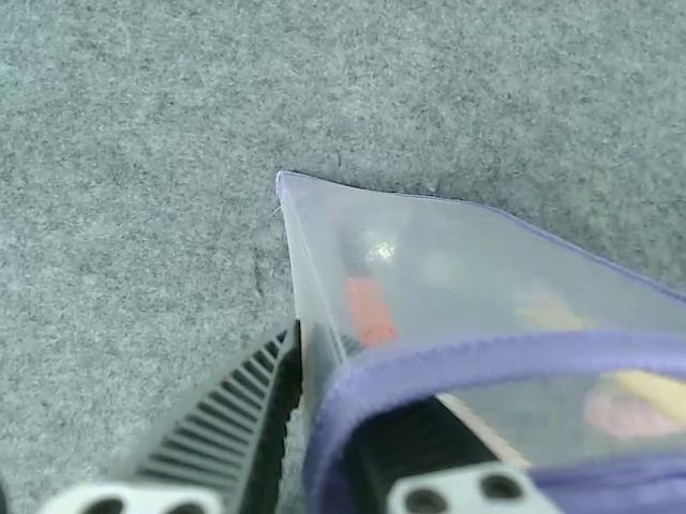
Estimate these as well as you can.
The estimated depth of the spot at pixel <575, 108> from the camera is 12.3 inches.
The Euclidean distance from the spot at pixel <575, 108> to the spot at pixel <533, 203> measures 2.8 inches.
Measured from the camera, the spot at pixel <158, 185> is 11.0 inches away.
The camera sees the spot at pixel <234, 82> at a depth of 11.5 inches.
